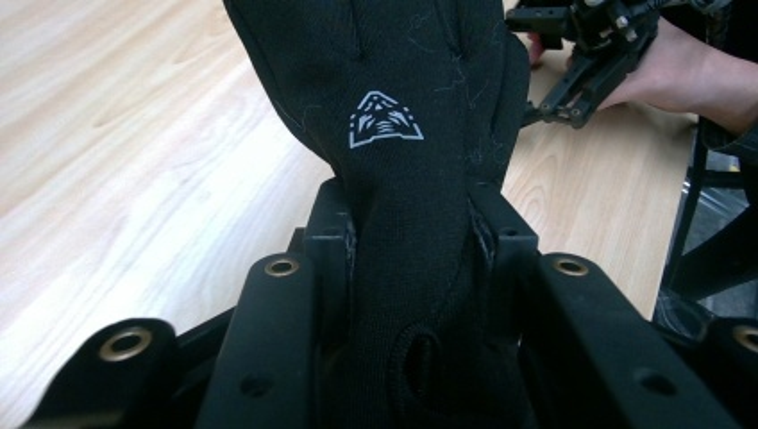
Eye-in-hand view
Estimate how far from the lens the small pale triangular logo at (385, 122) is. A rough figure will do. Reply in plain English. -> The camera is separated from the small pale triangular logo at (385, 122) by 98 millimeters.
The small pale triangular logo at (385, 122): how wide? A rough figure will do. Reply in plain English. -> The true width of the small pale triangular logo at (385, 122) is 15 millimeters.
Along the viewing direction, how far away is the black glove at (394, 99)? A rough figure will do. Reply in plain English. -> The z-distance from the camera to the black glove at (394, 99) is 100 millimeters.
